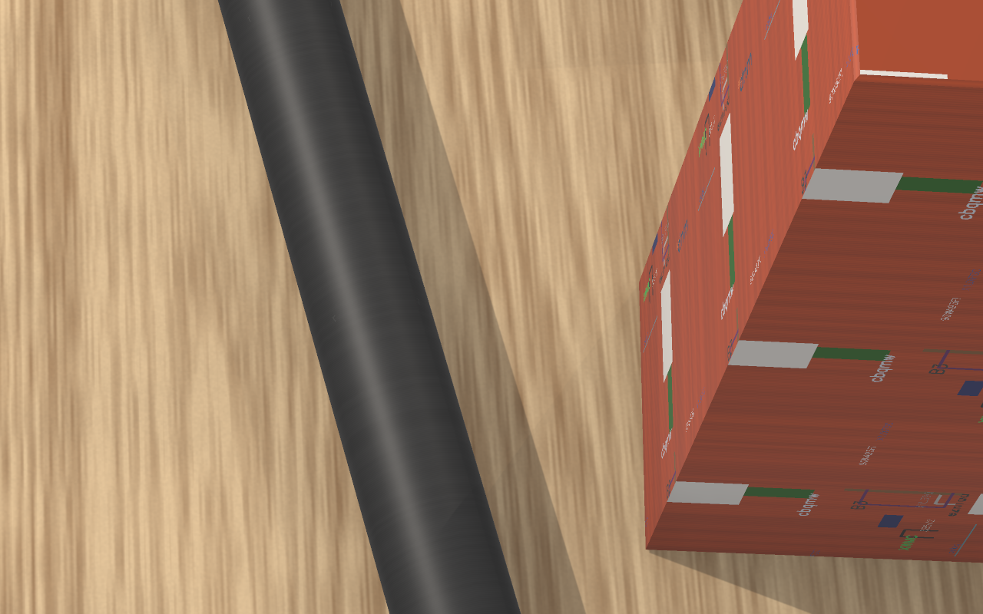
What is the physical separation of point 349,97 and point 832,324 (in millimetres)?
146

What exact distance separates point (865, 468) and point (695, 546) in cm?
5.1

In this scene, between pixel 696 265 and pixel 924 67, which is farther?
pixel 696 265

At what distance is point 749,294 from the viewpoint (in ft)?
1.94

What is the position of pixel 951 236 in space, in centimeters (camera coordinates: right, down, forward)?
(7.5, -1.2, 56.4)

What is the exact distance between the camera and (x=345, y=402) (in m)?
0.68

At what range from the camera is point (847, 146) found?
53.5 centimetres

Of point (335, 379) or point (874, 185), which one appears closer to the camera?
point (874, 185)

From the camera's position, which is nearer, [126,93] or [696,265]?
[696,265]

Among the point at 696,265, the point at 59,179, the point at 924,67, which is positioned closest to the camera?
the point at 924,67

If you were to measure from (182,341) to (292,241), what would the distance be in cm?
3.1

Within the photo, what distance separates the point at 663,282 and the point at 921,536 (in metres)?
0.07

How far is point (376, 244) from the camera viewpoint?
687 mm

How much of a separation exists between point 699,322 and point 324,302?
8.4 centimetres

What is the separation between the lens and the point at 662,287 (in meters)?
0.69

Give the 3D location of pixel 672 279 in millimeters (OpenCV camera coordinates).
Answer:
(35, -5, 675)

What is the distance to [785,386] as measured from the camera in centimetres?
61.9

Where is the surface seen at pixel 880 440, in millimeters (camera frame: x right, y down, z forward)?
(73, 25, 642)

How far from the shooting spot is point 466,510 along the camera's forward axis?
0.67 metres

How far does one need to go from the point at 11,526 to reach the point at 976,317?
20.3 cm

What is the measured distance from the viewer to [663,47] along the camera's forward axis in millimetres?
743

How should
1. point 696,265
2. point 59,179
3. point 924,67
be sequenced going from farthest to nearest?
point 59,179 > point 696,265 > point 924,67

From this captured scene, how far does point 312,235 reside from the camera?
2.263 ft
